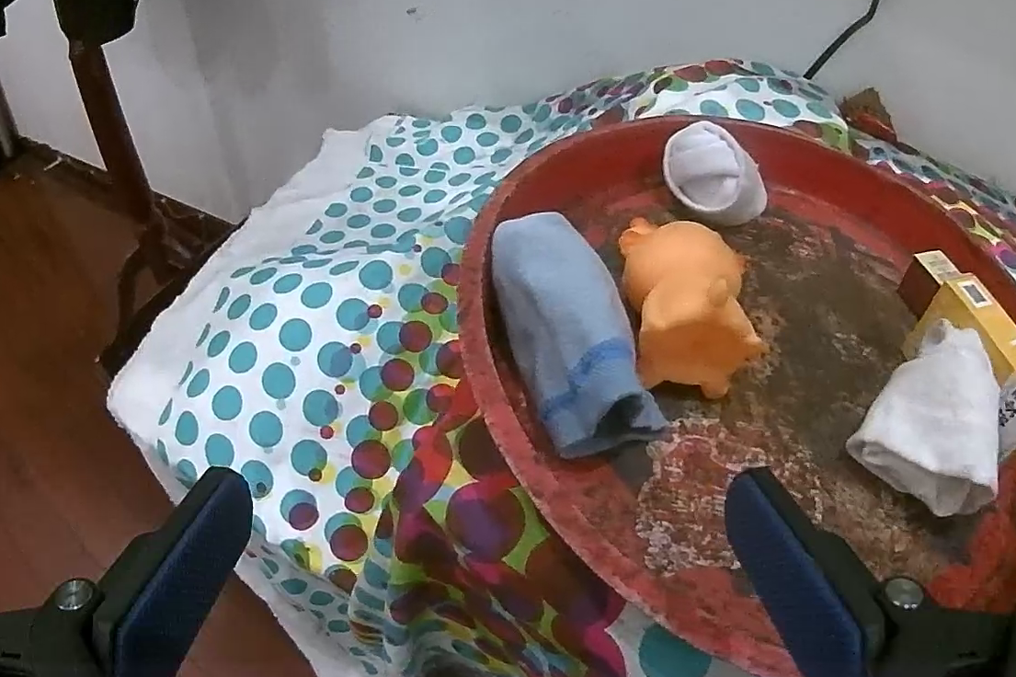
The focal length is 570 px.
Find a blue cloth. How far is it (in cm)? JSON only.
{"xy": [565, 317], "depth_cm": 18.9}
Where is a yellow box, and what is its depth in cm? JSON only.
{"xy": [963, 301], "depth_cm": 19.4}
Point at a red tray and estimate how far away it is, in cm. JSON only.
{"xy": [840, 230], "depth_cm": 31.2}
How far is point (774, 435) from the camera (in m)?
0.208
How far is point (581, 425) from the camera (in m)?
0.184
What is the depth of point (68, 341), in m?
1.026
